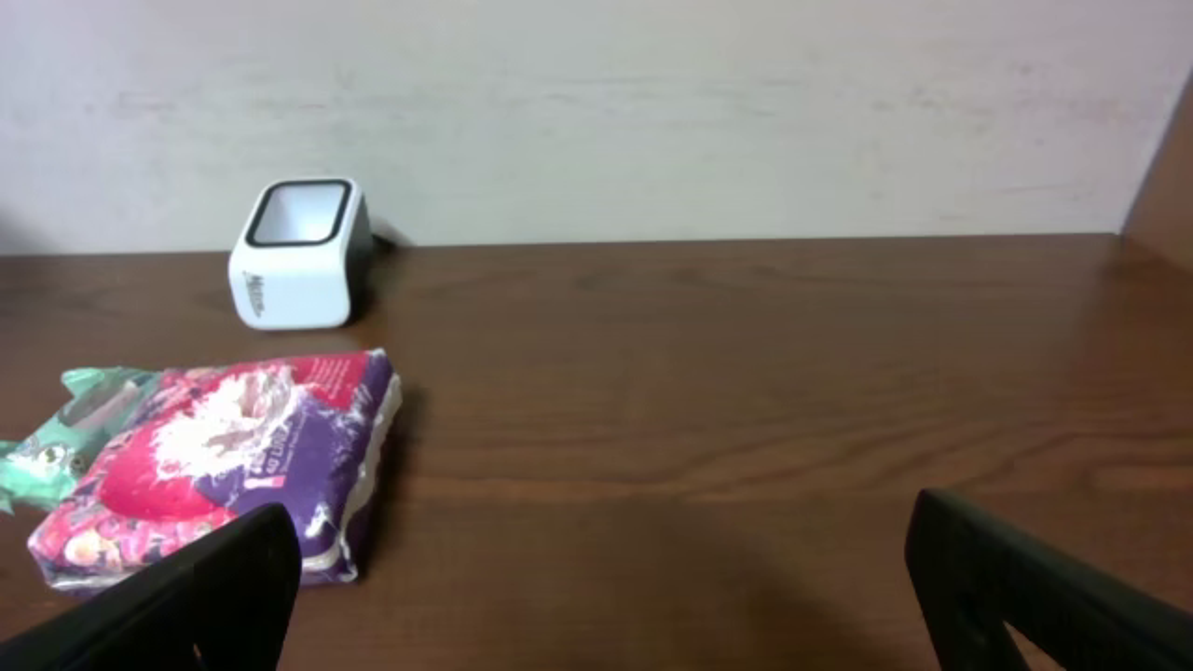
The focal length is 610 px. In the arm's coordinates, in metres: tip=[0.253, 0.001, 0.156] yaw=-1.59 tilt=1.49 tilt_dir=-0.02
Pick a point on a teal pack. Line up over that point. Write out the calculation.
Teal pack: pixel (47, 459)
Where the gripper would land: below the image
Error right in the image ~ -0.264 m
Error up in the image ~ 0.154 m
Image right, in the arm's axes = (cos(yaw), sin(yaw)) = (cos(-1.59), sin(-1.59)) = (-0.019, -1.000)
Image up, in the arm's axes = (-sin(yaw), cos(yaw)) = (1.000, -0.019)
Move = error right * image right + error up * image up = -0.264 * (-0.019, -1.000) + 0.154 * (1.000, -0.019) = (0.159, 0.261) m
Goal = tip + move = (0.253, 0.001) + (0.159, 0.261) = (0.412, 0.262) m
Distance to move = sqrt(0.159**2 + 0.261**2) = 0.306 m
Already lined up (within 0.02 m)? 0.306 >= 0.02, so no
